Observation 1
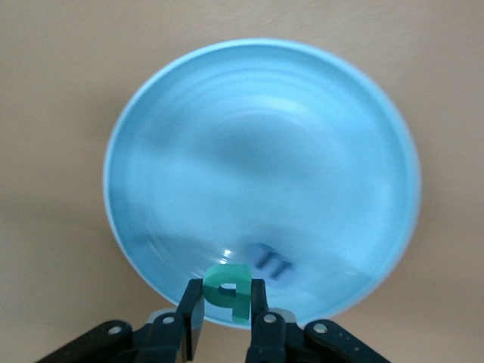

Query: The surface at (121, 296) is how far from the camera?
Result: 25.1 centimeters
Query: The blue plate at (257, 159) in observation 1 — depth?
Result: 19.9 centimeters
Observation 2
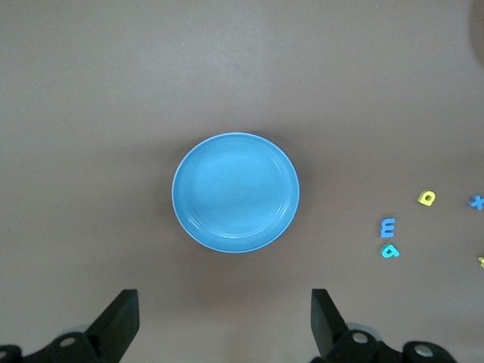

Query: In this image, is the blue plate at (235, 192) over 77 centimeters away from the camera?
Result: no
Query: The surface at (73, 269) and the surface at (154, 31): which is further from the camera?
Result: the surface at (73, 269)
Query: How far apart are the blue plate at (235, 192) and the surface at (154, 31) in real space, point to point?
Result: 26.0 centimeters
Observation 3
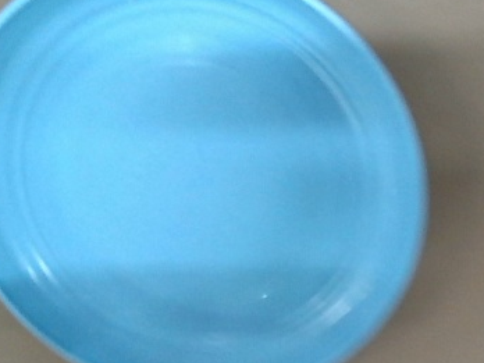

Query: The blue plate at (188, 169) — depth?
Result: 24.1 centimeters
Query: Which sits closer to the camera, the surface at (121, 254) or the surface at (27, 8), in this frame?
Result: the surface at (27, 8)
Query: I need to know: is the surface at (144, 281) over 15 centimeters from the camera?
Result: yes
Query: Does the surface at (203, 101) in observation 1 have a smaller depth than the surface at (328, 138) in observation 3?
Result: yes
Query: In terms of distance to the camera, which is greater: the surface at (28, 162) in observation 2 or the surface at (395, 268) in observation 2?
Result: the surface at (395, 268) in observation 2
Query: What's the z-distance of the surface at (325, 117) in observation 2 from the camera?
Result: 45.7 centimeters
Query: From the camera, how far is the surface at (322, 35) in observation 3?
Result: 20.6 centimeters
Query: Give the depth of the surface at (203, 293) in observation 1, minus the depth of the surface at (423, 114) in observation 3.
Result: -7.7 centimeters
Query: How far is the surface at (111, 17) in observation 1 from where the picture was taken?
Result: 18.0 centimeters
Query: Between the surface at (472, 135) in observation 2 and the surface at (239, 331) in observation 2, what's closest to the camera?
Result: the surface at (472, 135) in observation 2
